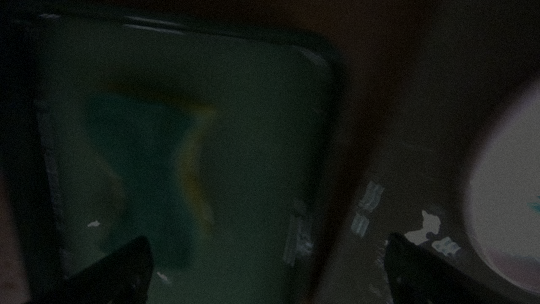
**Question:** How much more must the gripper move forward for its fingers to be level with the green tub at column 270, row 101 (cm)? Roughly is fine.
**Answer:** 10 centimeters

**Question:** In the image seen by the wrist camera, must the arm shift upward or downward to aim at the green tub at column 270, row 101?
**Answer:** up

